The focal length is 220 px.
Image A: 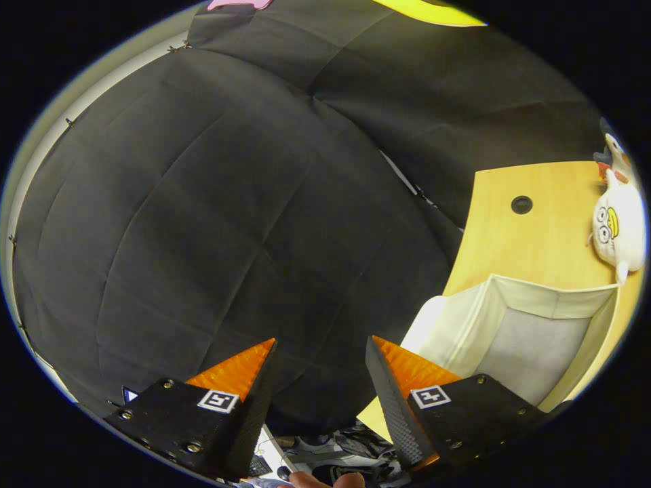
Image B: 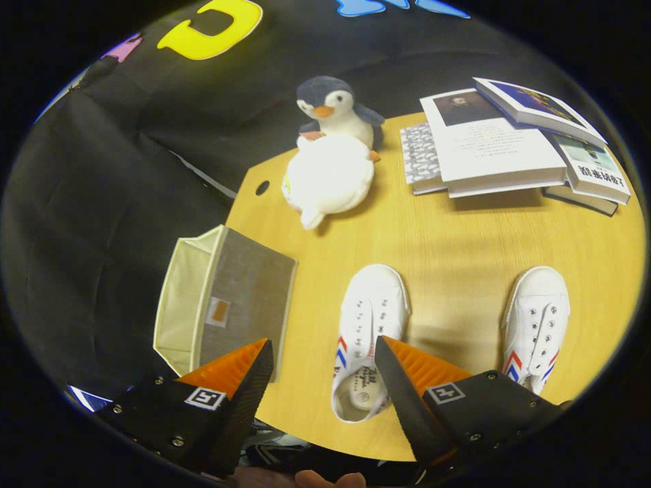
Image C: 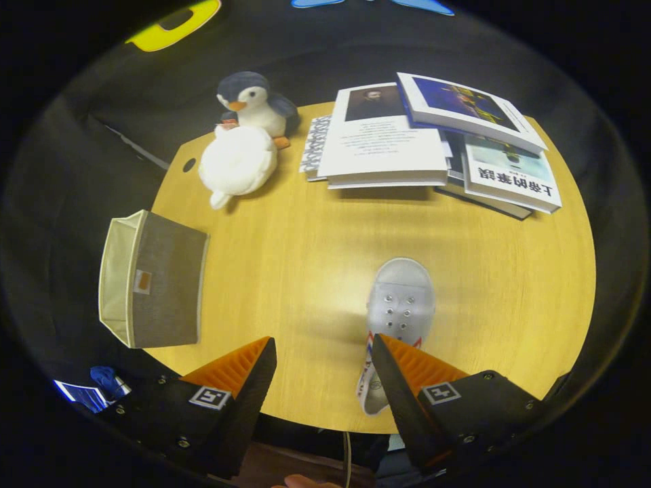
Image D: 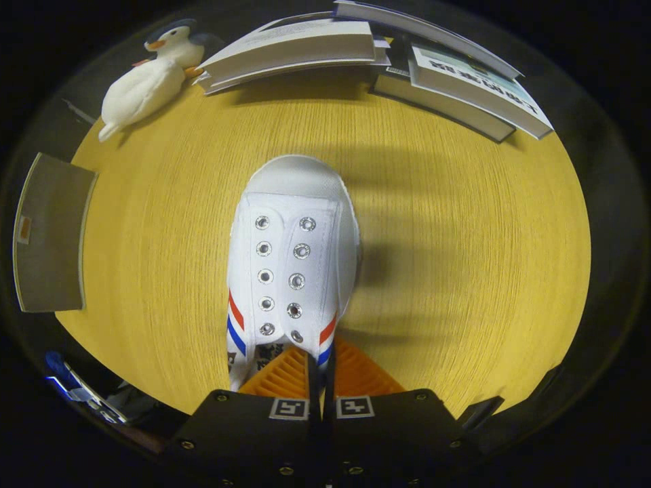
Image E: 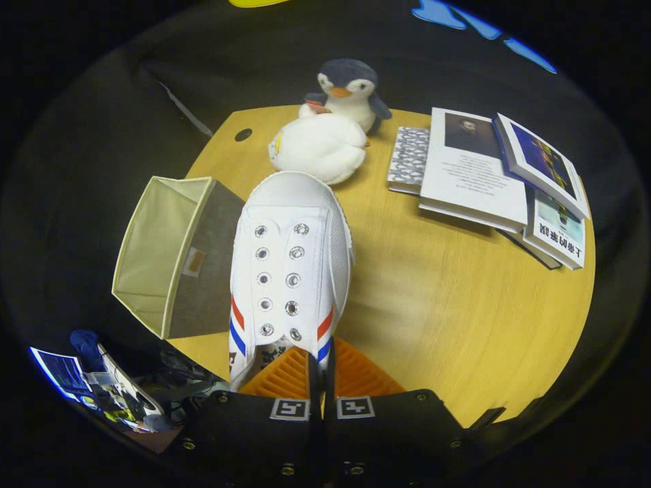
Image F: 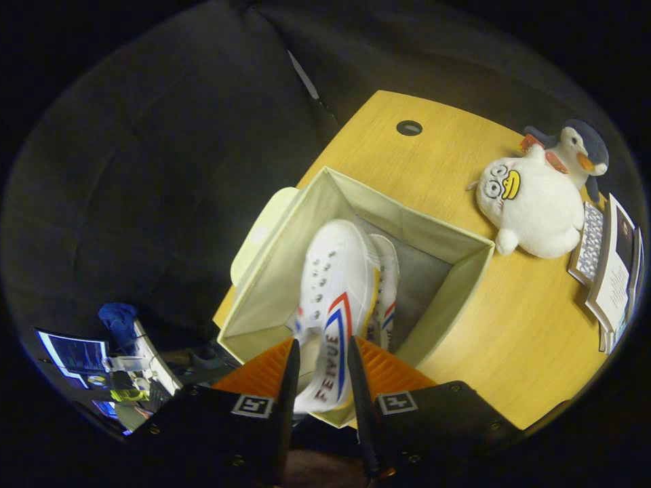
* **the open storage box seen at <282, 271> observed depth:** 27.7 cm
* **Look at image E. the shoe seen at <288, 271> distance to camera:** 12.3 cm
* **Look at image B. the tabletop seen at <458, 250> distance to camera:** 26.6 cm
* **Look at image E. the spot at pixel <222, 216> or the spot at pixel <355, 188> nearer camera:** the spot at pixel <222, 216>
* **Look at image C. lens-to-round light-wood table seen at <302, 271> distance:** 34.9 cm
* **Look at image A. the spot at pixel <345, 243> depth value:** 75.3 cm
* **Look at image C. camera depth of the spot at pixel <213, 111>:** 52.7 cm
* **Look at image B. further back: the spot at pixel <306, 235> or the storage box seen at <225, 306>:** the spot at pixel <306, 235>
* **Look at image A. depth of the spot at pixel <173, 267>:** 51.5 cm
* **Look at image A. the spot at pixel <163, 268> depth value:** 50.0 cm
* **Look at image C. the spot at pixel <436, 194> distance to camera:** 31.7 cm
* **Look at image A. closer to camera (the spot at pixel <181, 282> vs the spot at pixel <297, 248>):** the spot at pixel <181, 282>
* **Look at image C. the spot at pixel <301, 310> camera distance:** 33.1 cm
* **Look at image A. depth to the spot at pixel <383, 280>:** 82.7 cm
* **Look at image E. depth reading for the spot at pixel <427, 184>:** 28.9 cm
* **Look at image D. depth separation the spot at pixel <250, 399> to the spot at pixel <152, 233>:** 12.8 cm
